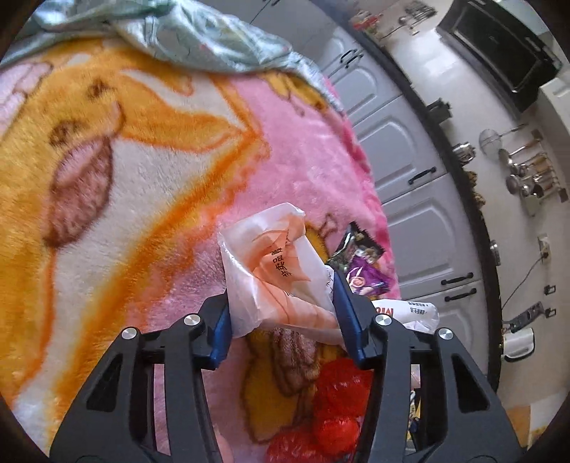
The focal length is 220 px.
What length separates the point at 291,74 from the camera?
325 mm

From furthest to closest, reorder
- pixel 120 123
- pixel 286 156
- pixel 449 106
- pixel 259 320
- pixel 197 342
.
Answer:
pixel 449 106, pixel 286 156, pixel 120 123, pixel 259 320, pixel 197 342

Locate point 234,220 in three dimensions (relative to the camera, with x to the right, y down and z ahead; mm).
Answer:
(-37, -5, 160)

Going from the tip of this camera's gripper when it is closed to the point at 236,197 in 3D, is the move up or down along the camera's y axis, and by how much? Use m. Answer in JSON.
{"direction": "up", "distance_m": 0.057}

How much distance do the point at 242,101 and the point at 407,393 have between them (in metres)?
0.268

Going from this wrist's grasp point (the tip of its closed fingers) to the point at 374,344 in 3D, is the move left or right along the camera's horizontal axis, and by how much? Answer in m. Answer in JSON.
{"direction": "right", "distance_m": 0.034}

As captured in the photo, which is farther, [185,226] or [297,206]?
[297,206]

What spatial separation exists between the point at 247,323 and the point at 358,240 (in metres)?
0.171

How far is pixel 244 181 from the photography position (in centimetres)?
17.8

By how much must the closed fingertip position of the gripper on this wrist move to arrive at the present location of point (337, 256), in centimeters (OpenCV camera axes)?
(5.2, -0.5, 7.9)

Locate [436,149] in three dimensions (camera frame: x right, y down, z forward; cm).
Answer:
(56.2, -28.5, 63.7)

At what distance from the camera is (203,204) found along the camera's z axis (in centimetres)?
14.7

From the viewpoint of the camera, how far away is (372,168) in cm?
86.2

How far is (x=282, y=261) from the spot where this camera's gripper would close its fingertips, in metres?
0.022

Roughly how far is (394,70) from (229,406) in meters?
1.154

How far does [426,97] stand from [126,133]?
1636mm

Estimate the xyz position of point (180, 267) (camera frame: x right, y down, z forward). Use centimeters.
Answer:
(-6.4, 2.5, 12.2)

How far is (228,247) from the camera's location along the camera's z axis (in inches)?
4.38

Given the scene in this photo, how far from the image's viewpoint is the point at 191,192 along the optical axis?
144 millimetres

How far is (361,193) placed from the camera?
31.1cm

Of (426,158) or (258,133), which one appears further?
(426,158)

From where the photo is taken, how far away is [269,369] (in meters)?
0.134

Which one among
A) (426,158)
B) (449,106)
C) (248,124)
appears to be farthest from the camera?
(449,106)

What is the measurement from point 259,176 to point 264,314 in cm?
13.0

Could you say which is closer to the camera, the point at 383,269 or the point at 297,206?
the point at 297,206

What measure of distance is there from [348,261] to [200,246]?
14.1 cm

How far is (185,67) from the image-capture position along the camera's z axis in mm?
175
